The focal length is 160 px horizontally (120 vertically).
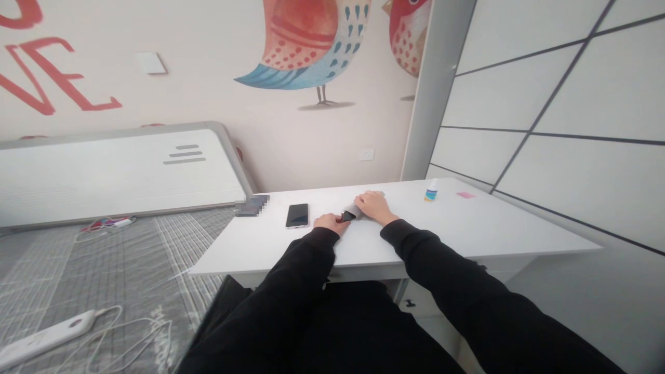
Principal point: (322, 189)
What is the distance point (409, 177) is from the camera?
1075 mm

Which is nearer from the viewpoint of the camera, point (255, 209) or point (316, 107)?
point (255, 209)

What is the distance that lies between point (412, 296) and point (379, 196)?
1.614 feet

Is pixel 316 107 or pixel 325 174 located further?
pixel 325 174

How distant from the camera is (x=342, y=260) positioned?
373 mm

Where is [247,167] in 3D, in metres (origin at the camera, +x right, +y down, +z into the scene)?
(-0.468, -0.182, 1.033)

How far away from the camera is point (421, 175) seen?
100.0 centimetres

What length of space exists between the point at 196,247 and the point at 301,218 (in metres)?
0.524

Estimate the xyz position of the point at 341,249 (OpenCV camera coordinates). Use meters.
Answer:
(0.047, 0.193, 0.400)

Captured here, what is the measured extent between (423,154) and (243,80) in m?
1.023

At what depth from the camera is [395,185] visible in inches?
27.50

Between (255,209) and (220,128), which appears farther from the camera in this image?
(220,128)

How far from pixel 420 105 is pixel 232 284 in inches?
50.22

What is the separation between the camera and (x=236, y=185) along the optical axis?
2.941 feet

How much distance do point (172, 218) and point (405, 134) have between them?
1502 mm

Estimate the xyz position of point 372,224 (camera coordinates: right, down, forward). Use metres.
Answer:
(0.148, 0.138, 0.483)

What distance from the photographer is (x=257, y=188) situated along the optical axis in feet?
3.477

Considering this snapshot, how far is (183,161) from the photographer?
0.814m

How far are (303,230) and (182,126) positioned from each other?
0.876 m

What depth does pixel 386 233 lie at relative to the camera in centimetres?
39.7

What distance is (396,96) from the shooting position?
866mm
